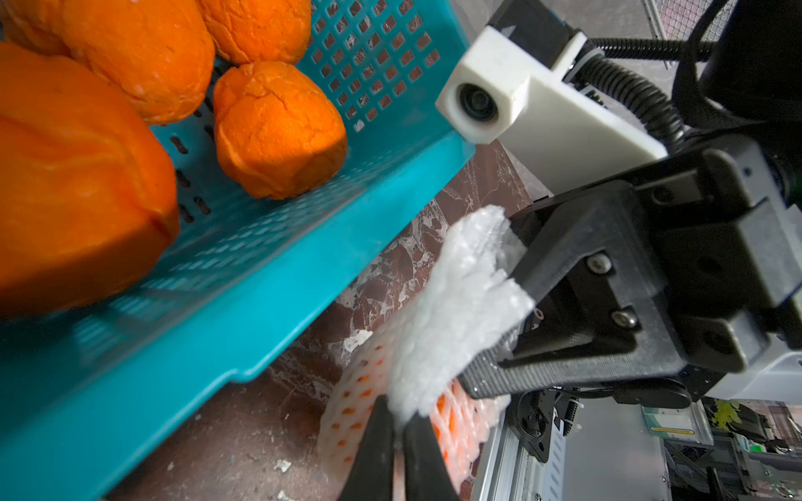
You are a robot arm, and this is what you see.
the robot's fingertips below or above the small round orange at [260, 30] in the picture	Below.
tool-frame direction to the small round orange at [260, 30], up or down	Up.
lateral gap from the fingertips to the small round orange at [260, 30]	Left: 2.8 inches.
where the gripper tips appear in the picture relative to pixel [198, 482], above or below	Above.
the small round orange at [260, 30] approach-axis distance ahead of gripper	4.5 inches.
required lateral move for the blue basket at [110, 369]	Left.
